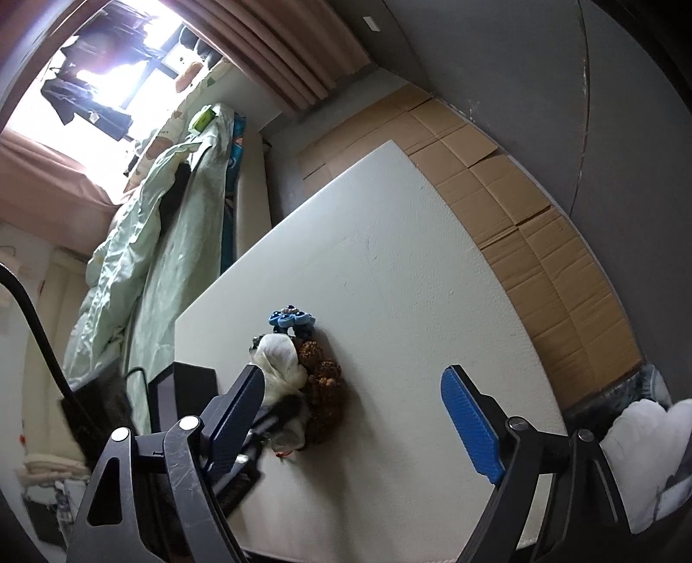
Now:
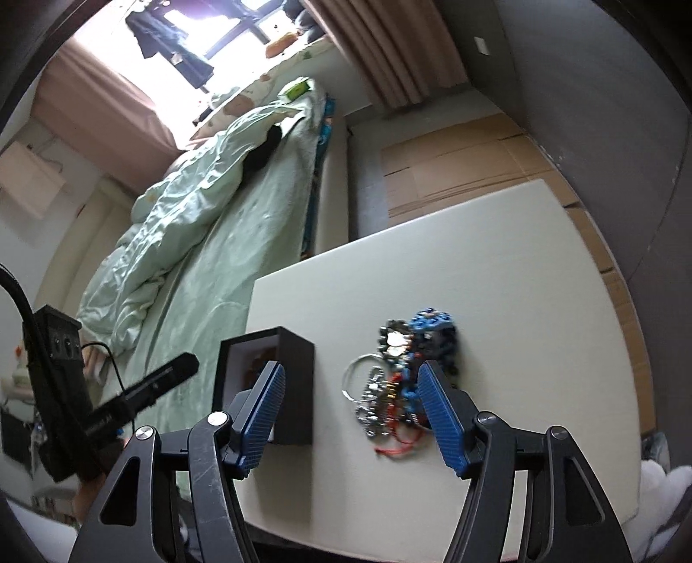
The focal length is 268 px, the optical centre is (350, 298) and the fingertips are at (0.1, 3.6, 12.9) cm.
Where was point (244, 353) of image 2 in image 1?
[170, 389]
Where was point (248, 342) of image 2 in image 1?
[164, 380]
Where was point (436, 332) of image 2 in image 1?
[294, 329]
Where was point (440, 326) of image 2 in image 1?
[290, 323]
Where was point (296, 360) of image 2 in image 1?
[198, 389]
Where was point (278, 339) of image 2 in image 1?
[174, 374]
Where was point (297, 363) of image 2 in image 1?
[200, 390]
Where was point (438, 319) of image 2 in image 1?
[291, 317]
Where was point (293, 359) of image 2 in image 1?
[195, 389]
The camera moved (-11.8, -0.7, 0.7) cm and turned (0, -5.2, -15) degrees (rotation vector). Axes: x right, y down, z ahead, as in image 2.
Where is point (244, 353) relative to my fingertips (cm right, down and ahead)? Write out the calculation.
Match in image 1: (170, 389)
Lens distortion: too large to triangulate
Depth by eye ≈ 30.3 cm
Right of the camera ≈ -12.9 cm
Down from the camera ≈ 6.7 cm
From the fingertips = (right, down, depth) − fingertips = (-12.9, 6.7, 30.3) − (0.1, 3.6, 12.9) = (-13.0, 3.1, 17.4) cm
Between the fingers? no
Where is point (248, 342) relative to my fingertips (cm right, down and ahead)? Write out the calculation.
Match in image 1: (164, 380)
Lens distortion: too large to triangulate
Depth by eye ≈ 28.9 cm
Right of the camera ≈ -11.7 cm
Down from the camera ≈ 5.1 cm
From the fingertips = (right, down, depth) − fingertips = (-11.7, 5.1, 28.9) − (0.1, 3.6, 12.9) = (-11.8, 1.5, 16.0) cm
Between the fingers? no
